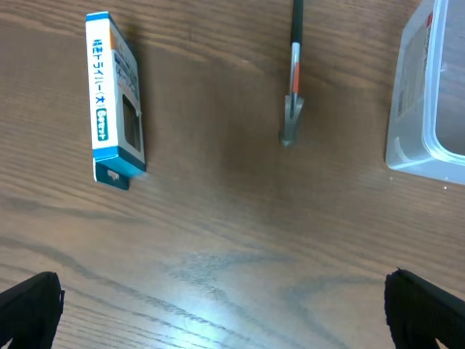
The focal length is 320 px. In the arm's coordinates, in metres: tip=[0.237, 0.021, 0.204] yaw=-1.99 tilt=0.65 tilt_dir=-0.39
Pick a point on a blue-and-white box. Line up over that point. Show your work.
Blue-and-white box: at (118, 155)
Where the gripper would land: (234, 251)
Offset right in the image ≈ -0.091 m
Offset up in the image ≈ 0.077 m
Image right, in the arm's axes = (cos(yaw), sin(yaw)) = (cos(-1.99), sin(-1.99)) = (-0.407, -0.913)
Image up, in the arm's axes = (-sin(yaw), cos(yaw)) = (0.913, -0.407)
Move = offset right × image right + offset up × image up = -0.091 × (-0.407, -0.913) + 0.077 × (0.913, -0.407) = (0.107, 0.052) m
Target = tip + move = (0.237, 0.021) + (0.107, 0.052) = (0.344, 0.073) m
Distance to move = √(0.107² + 0.052²) = 0.119 m
Lined up before moving (within 0.02 m)? 0.119 ≥ 0.02, so no
